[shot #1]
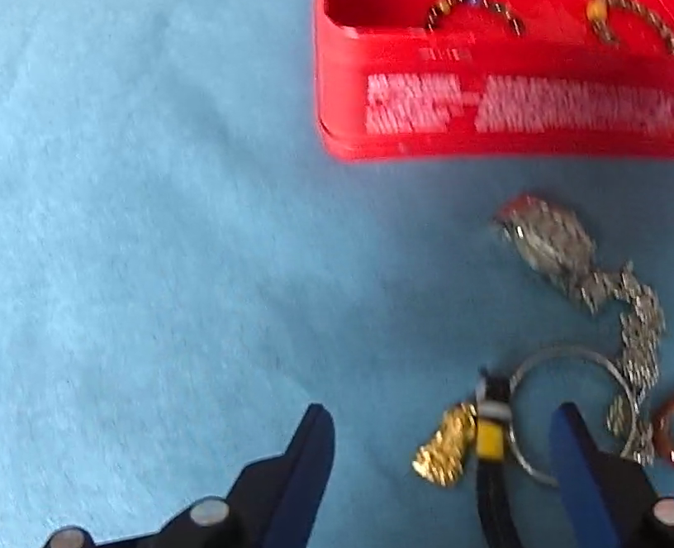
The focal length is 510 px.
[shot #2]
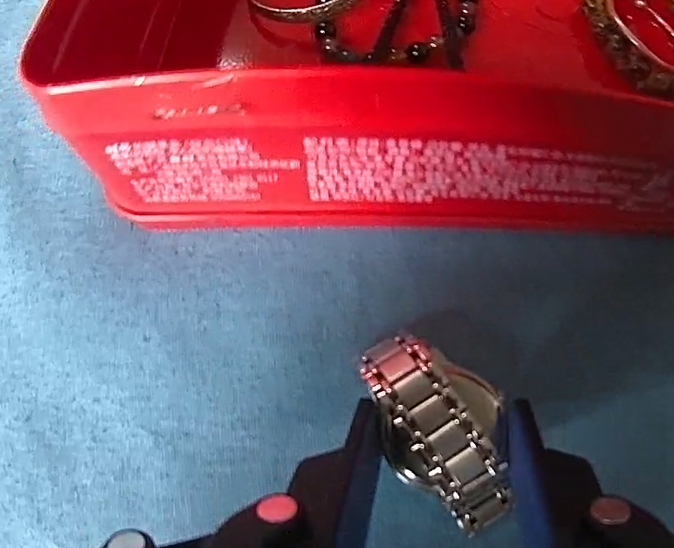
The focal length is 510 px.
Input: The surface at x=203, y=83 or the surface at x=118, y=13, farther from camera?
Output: The surface at x=118, y=13
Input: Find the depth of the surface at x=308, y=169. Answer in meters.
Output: ~0.108 metres
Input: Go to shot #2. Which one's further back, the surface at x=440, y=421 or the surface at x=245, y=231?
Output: The surface at x=245, y=231
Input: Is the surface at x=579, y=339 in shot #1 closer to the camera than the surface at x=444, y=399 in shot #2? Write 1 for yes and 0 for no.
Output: 0
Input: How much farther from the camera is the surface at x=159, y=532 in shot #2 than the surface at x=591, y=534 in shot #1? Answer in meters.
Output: 0.042 metres
